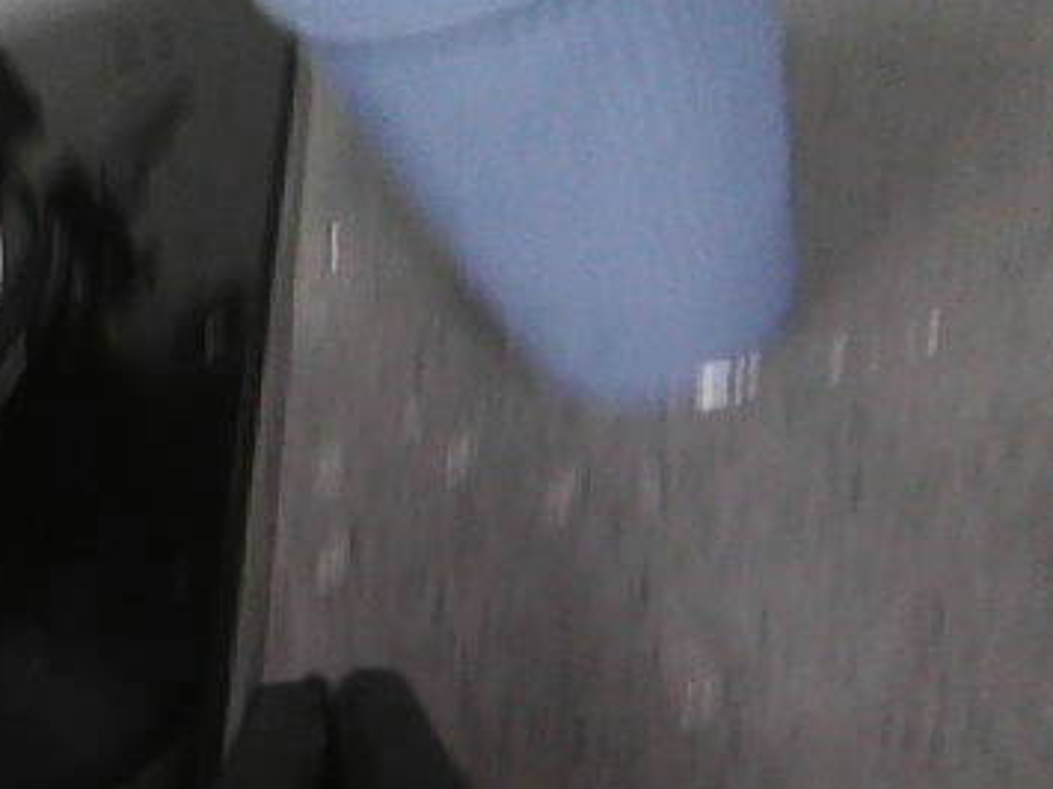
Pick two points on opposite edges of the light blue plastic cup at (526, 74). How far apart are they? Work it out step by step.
Actual size: about 7.1 cm
Edges: (336, 97), (784, 45)
Size in pixels = sqrt((784 - 336)^2 + (97 - 45)^2) = 451 px
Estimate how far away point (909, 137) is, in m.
0.291
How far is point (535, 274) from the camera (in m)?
0.250
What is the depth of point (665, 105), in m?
0.217
